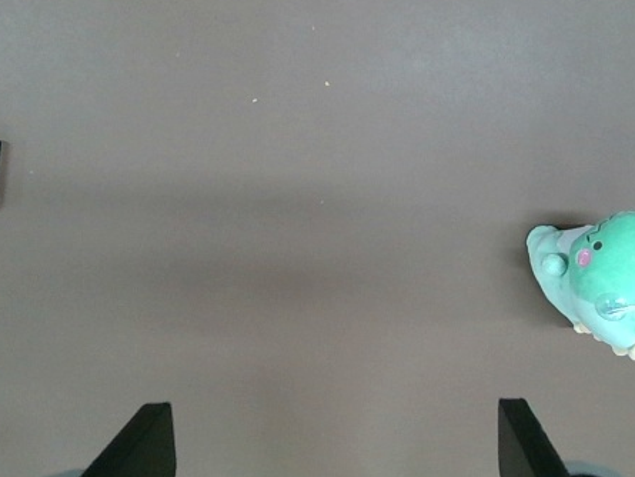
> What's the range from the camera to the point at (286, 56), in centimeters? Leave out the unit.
61.1
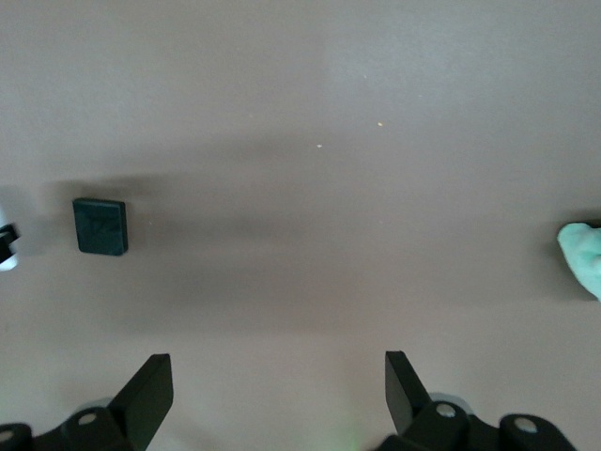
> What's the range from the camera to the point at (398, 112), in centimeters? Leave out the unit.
46.5
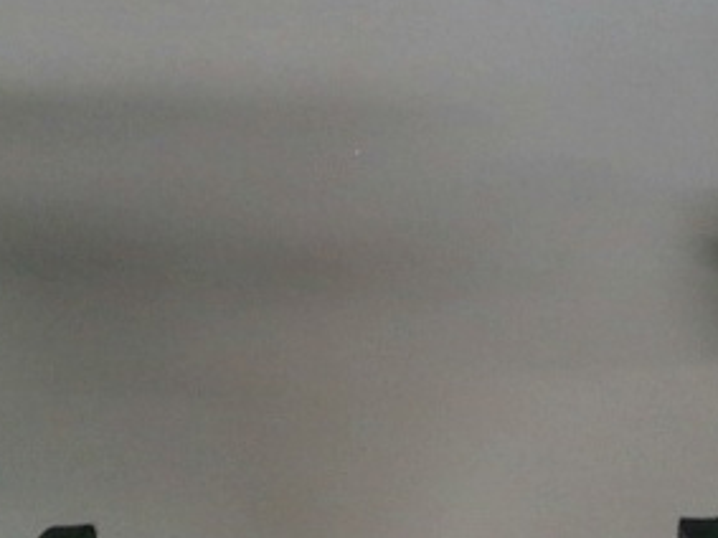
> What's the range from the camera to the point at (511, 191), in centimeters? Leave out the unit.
61.1
